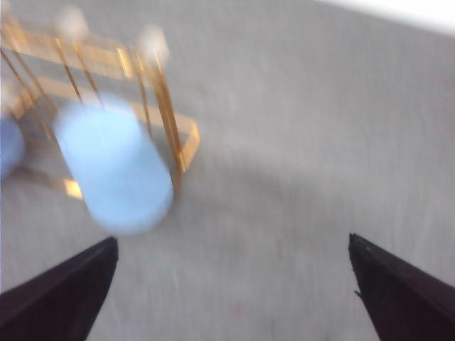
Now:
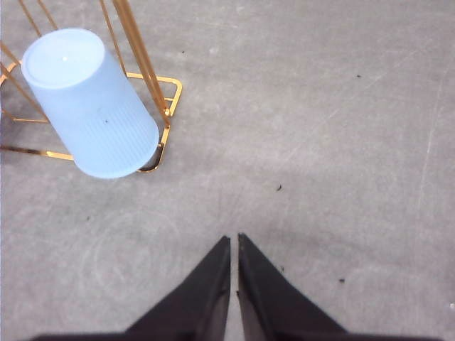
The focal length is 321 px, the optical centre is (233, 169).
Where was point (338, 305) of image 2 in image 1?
out of view
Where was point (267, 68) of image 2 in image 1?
[282, 122]
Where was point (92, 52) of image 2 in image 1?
[125, 124]
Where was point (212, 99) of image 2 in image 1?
[225, 147]
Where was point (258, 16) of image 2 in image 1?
[278, 66]
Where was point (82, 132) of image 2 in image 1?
[103, 192]
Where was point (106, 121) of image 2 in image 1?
[128, 184]
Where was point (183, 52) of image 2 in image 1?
[202, 94]
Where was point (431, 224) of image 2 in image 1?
hidden
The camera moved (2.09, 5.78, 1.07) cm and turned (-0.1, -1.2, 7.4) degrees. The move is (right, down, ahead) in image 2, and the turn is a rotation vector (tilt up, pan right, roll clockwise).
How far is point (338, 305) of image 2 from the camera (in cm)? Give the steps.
Match in image 1: out of view, so can't triangulate
Depth ≈ 28.2 cm
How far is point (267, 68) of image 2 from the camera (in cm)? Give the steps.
Match in image 1: (282, 122)
Lens distortion: small
With the camera's turn undone = (282, 122) rotated by (0.1, 1.2, -7.4) degrees = (282, 115)
Shift in y = 115 − 68 = 47 px
Pixels from centre = 115 − 169 = -54 px
Depth = (focal length × move down − pixels from centre × move ahead) / shift = (321 × 5.78 − (-54) × 1.07) / 47 = (1855.38 − (-57.78)) / 47 = 1913.16 / 47 = 40.7 cm
